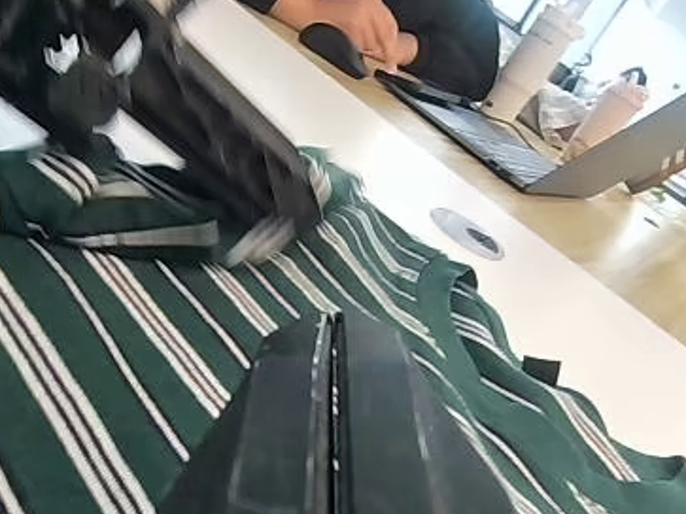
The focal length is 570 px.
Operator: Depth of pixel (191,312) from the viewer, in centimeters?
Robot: 19.1 centimeters
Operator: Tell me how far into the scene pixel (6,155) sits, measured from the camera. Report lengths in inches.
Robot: 7.1 inches
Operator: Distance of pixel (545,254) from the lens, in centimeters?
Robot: 52.9 centimeters
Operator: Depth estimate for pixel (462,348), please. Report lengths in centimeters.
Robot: 27.2 centimeters
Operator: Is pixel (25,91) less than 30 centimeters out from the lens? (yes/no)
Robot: Yes
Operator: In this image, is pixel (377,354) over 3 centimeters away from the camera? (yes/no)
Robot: Yes
